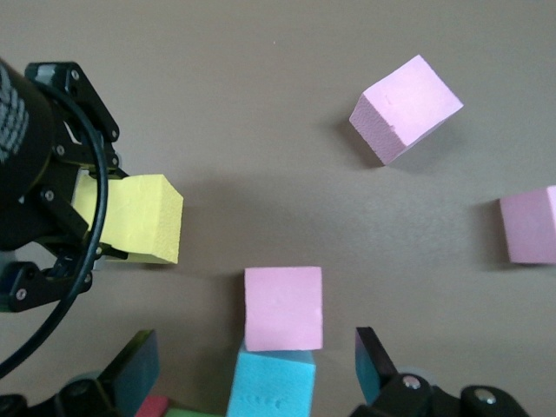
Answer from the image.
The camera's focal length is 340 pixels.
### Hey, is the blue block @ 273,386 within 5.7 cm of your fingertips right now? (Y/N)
N

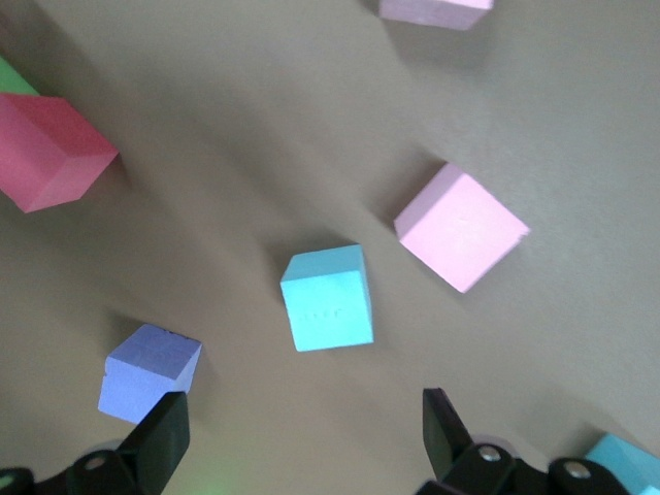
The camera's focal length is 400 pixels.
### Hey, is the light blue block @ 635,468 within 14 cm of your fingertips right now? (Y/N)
N

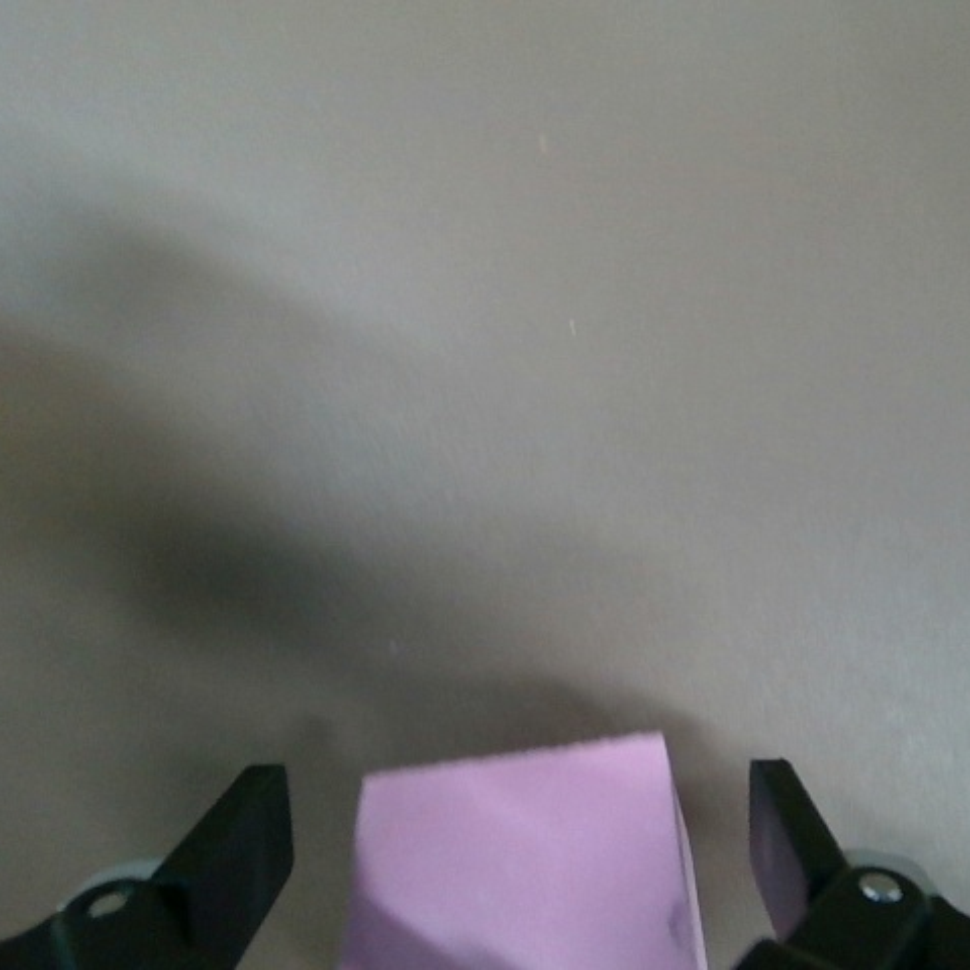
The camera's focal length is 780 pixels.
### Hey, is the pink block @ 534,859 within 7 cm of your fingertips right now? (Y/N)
Y

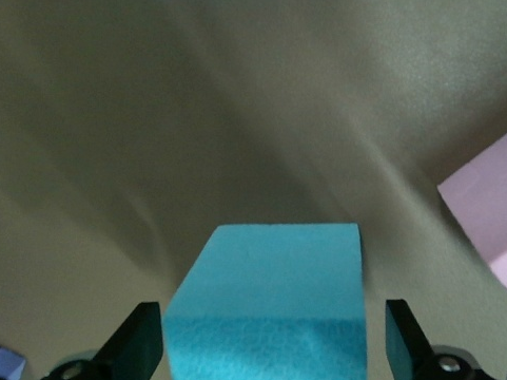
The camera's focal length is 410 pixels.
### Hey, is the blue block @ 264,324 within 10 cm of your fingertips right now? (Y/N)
Y

